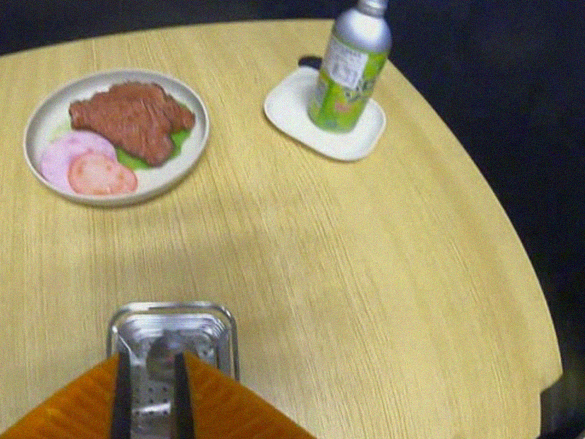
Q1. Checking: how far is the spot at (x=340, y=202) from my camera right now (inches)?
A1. 15.9

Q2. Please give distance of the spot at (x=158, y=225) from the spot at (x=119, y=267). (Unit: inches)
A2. 2.4

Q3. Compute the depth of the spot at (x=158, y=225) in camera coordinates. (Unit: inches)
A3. 13.8

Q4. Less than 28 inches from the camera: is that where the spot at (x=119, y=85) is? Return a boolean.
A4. true

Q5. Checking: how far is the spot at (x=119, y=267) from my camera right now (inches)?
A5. 12.6

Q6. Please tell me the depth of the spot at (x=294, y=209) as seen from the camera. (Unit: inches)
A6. 15.3

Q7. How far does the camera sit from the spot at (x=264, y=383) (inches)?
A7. 11.5

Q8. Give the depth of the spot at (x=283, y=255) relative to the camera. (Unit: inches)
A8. 14.1

